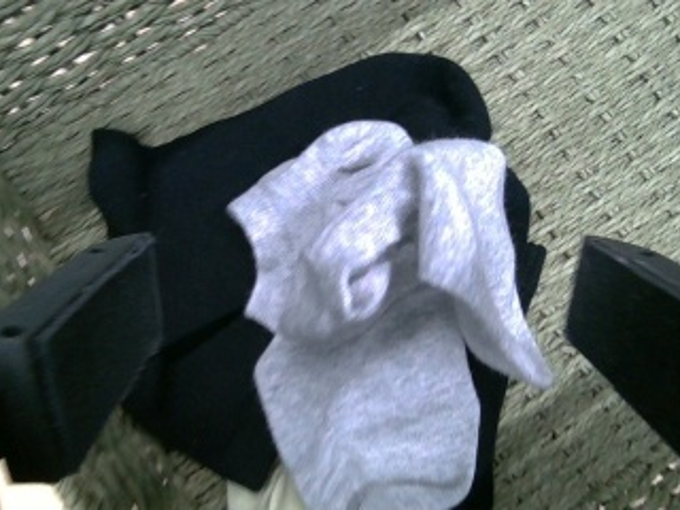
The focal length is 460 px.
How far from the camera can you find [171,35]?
19.1 centimetres

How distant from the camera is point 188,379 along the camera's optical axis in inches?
6.47

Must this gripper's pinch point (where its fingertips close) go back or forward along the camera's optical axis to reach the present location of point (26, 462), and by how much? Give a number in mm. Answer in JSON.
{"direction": "back", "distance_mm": 50}

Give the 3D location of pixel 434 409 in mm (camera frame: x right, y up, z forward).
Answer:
(33, -55, 163)

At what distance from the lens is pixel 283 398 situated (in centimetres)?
14.5

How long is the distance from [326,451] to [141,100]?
0.530 feet

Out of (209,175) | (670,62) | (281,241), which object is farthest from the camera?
(670,62)

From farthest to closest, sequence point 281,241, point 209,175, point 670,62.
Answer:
point 670,62, point 209,175, point 281,241

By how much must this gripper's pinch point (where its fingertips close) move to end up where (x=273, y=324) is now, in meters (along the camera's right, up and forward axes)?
(-0.032, -0.022, 0.051)

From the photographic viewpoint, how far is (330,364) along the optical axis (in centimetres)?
15.1

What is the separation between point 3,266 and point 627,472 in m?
0.24

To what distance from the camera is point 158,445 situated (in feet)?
0.58

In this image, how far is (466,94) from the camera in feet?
0.56

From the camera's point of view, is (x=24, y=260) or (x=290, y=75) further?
(x=290, y=75)

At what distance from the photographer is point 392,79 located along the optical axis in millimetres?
190

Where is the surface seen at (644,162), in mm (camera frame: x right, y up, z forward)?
(132, 40, 200)

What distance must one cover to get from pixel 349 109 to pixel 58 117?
0.12m

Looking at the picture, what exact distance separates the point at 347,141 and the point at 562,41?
0.392ft

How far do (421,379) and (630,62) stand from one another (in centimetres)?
17.0

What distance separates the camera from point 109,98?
0.20 metres

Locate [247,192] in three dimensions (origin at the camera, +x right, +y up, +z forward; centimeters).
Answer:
(-3.3, 2.2, 16.4)

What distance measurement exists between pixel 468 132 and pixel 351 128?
0.139 feet

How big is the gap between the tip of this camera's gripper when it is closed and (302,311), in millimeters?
42

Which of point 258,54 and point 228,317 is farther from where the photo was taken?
point 258,54

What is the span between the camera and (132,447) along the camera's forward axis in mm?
160

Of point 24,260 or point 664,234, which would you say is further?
point 664,234

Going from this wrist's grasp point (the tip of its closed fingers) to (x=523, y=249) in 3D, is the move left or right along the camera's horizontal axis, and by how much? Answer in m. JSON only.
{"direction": "right", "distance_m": 0.063}
